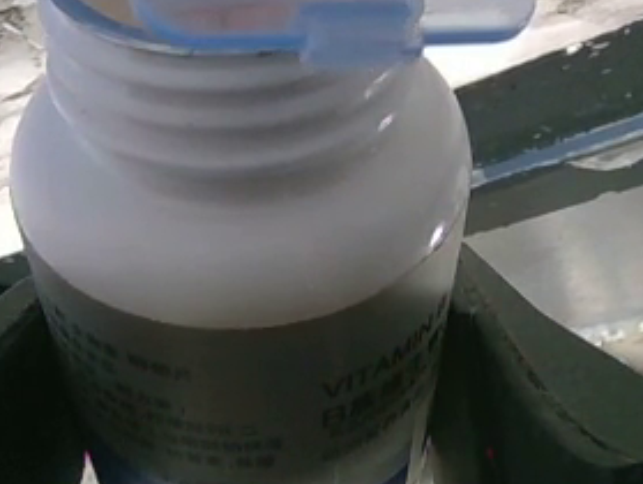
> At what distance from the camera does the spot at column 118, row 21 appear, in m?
Roughly 0.074 metres.
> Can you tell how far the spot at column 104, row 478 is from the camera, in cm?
Roughly 11.9 centimetres.
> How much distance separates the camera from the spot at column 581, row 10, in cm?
Roughly 18.9 centimetres.
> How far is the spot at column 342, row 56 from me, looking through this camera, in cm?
Roughly 6.6 centimetres.
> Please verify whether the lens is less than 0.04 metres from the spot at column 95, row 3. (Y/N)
N.
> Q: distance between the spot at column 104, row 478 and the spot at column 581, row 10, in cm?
Roughly 13.5 centimetres.
